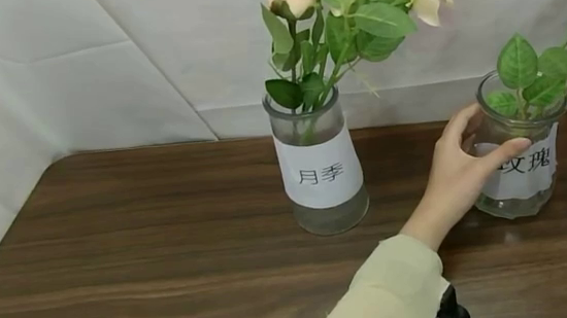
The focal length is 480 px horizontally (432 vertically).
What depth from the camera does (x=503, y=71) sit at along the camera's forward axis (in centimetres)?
43.3

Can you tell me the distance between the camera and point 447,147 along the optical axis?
0.469 metres

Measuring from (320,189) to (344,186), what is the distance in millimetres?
25

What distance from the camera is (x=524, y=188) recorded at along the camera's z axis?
475mm

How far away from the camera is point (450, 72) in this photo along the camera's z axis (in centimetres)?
60.2

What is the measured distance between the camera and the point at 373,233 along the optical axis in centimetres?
57.8

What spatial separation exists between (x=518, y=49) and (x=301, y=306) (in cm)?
36.1

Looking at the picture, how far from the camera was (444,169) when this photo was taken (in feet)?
1.496

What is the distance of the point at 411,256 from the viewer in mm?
401

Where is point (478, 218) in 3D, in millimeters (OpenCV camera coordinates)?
(221, 82, 547)

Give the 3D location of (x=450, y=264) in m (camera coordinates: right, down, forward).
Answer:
(0.177, 0.131, 0.523)

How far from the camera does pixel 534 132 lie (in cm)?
42.1

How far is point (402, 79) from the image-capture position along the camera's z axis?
2.013ft

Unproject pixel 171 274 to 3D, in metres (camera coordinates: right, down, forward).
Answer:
(-0.109, 0.132, 0.604)

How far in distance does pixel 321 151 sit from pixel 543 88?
9.07 inches
